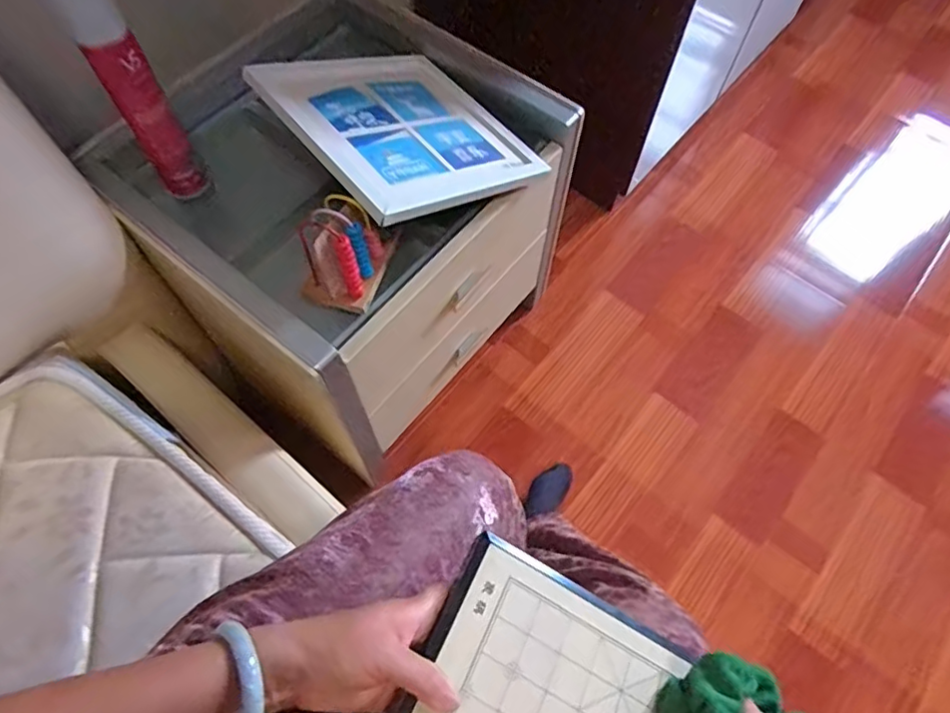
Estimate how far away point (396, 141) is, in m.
0.721
